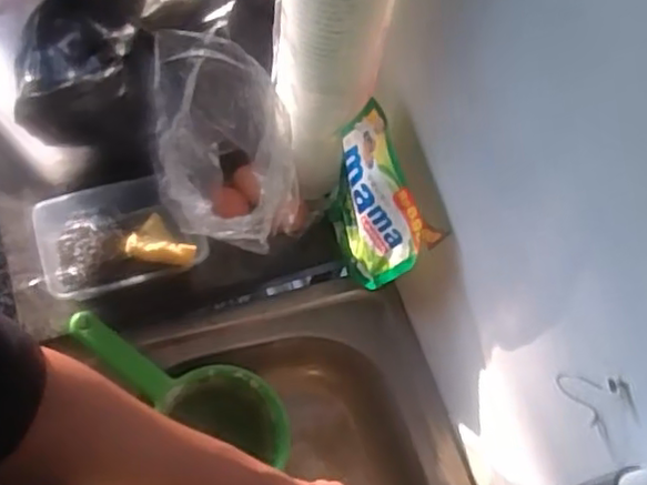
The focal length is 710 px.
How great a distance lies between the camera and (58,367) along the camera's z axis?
16.87 inches

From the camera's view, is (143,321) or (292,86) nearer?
(292,86)

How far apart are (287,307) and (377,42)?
33.7 cm

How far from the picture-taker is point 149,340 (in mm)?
795

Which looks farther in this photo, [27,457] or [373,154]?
[373,154]

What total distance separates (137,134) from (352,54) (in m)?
0.28

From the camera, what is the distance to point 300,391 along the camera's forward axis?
0.89m

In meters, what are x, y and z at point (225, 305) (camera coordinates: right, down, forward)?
(-0.116, 0.074, 0.827)

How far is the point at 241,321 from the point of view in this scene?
81.8 cm

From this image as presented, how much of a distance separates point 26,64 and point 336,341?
467mm

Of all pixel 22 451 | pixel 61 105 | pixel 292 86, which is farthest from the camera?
pixel 61 105

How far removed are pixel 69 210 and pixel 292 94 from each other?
284 millimetres

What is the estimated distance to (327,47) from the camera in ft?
2.03

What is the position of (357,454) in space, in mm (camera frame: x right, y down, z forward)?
(39, 258, 881)

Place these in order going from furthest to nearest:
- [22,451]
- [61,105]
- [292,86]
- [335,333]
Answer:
[335,333], [61,105], [292,86], [22,451]

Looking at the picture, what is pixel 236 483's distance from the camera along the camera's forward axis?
515mm

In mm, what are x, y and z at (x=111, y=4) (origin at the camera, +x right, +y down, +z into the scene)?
(-253, -283, 818)

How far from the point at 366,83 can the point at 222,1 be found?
22.9 cm

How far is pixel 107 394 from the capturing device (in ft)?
1.47

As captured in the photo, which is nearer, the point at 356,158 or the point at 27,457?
the point at 27,457

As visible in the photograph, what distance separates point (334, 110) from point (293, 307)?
251 millimetres

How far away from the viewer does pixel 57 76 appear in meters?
0.74

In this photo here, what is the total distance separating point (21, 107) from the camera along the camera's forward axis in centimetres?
74.9
